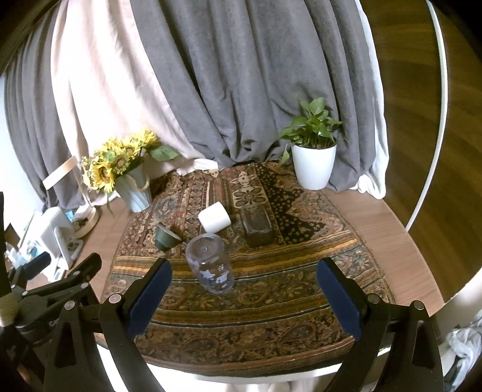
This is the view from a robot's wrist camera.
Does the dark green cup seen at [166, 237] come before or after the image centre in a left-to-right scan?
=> before
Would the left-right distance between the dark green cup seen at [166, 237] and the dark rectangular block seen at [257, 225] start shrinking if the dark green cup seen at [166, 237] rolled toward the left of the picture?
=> no
